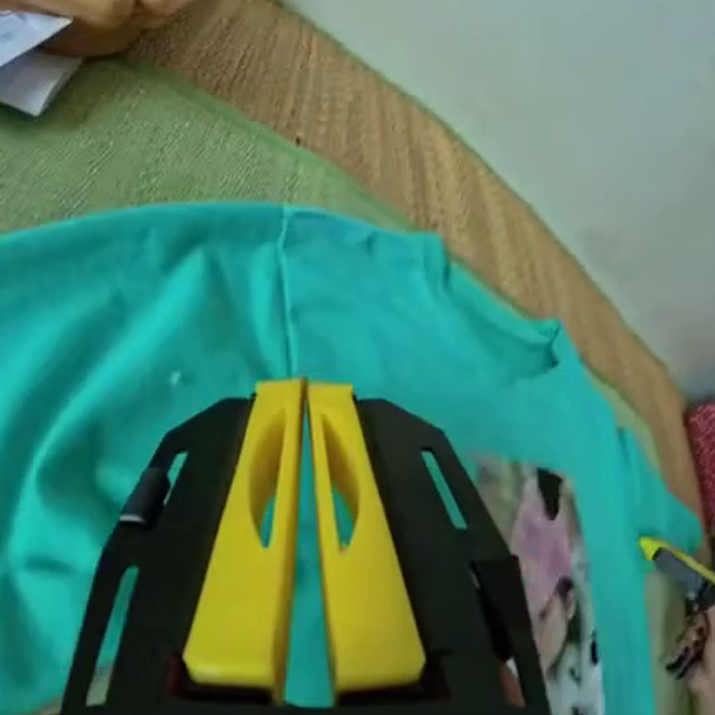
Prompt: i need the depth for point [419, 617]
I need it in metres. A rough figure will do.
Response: Around 0.07 m.

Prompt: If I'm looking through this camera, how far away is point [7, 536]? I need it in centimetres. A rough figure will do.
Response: Looks like 14 cm.

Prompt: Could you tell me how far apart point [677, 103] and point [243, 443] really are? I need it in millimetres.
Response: About 856 mm.

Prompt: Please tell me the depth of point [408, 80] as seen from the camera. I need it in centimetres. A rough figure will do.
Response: It's roughly 62 cm from the lens.

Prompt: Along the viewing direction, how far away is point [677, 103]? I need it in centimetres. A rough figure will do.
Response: I'd say 60 cm.

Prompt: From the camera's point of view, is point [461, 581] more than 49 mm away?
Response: yes

